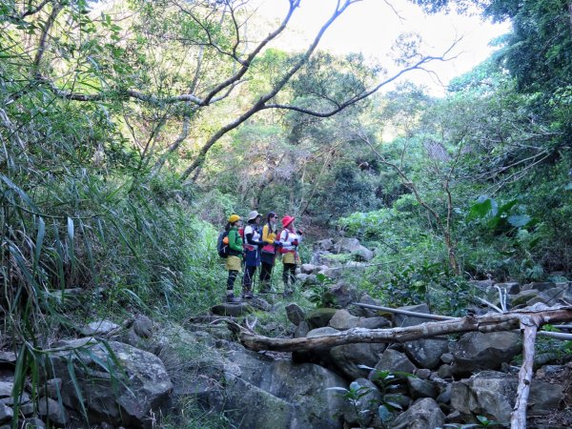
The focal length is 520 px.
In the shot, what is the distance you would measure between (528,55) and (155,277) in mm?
6218

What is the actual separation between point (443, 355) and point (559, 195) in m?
4.06

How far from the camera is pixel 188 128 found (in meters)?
8.77

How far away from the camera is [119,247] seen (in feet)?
12.5

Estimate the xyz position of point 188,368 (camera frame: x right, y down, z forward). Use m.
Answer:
(-0.82, 1.30, 4.38)

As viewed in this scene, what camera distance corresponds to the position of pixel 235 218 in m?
7.27

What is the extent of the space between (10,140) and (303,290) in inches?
219

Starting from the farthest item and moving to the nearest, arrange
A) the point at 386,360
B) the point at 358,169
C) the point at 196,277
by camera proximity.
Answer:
the point at 358,169
the point at 196,277
the point at 386,360

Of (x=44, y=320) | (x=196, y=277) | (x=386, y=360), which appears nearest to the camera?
(x=44, y=320)

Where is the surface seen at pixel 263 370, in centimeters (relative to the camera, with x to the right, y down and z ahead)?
(-20, 142, 472)

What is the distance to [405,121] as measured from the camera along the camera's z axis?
65.5 feet

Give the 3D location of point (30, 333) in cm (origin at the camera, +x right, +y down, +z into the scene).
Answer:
(-106, 50, 217)

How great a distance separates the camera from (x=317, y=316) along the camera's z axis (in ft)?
17.4

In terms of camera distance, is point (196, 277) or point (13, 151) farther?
point (196, 277)

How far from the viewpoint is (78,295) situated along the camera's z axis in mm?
3787

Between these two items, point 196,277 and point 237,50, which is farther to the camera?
point 237,50

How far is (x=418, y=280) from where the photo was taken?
601 cm

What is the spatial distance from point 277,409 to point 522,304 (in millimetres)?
2771

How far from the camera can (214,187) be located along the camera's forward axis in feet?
46.0

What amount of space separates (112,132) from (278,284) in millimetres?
4713

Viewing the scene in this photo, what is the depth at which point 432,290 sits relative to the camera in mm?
6051

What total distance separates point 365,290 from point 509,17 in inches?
199

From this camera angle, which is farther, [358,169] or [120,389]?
[358,169]
